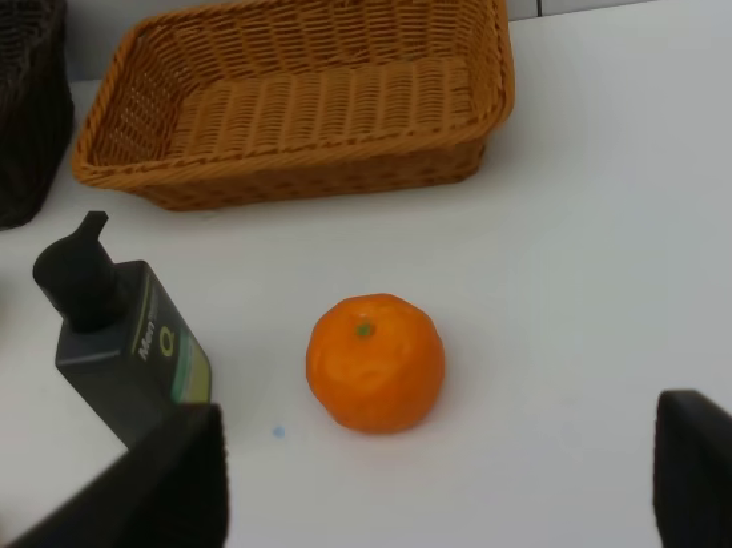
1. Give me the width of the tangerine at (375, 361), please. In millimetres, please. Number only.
72
